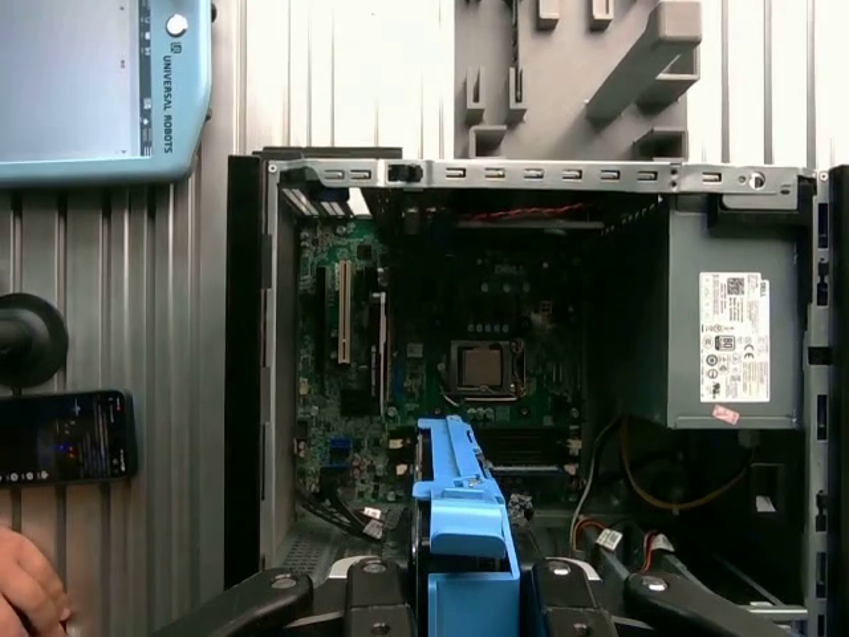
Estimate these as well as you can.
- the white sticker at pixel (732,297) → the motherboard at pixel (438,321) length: 22 centimeters
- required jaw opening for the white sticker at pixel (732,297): 4 centimeters
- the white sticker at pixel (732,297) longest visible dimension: 8 centimeters
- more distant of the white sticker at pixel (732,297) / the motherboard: the motherboard
